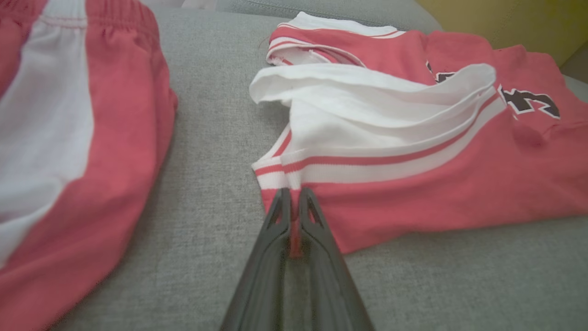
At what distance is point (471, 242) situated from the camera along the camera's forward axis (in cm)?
11.2

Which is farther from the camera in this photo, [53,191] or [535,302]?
[535,302]

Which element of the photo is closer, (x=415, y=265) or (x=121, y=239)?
(x=121, y=239)

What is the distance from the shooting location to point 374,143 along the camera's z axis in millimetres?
107

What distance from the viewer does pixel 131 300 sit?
77mm

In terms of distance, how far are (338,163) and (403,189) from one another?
3.2cm

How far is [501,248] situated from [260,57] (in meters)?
0.208

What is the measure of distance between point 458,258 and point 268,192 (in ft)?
0.319

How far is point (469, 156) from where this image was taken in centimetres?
11.0

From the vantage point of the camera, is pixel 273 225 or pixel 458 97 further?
pixel 458 97

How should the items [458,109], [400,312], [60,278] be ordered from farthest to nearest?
1. [458,109]
2. [400,312]
3. [60,278]

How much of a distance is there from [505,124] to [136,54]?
0.196 m

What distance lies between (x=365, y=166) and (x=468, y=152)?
0.057 metres

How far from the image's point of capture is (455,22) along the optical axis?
0.531 meters

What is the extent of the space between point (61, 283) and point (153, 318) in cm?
3.1

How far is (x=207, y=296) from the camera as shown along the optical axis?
0.268ft

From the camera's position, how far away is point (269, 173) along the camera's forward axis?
10.9 cm

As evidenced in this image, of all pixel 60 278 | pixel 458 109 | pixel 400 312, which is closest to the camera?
pixel 60 278

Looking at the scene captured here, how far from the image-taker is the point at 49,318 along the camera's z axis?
0.062 m

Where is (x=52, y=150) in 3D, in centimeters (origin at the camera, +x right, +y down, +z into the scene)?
(-8.8, -0.3, 7.9)

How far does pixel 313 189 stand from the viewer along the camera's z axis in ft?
0.324

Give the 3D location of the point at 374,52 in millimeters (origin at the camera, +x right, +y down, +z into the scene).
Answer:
(69, -90, 188)

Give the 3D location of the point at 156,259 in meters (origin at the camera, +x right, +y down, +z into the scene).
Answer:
(-0.053, 0.039, 0.086)
